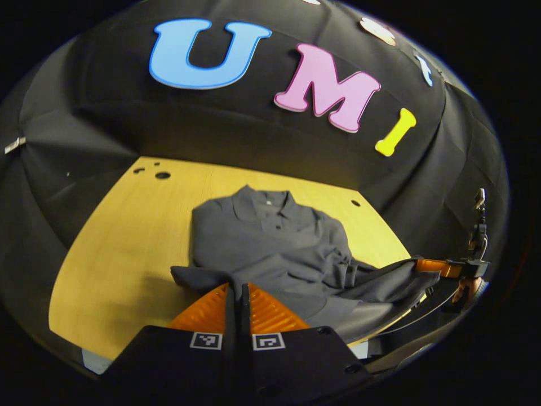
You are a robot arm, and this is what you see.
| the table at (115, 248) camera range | 26.4 cm |
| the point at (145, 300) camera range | 21.1 cm |
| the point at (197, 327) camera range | 6.8 cm |
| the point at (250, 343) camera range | 6.0 cm |
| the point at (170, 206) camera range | 43.3 cm |
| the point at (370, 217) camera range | 77.2 cm |
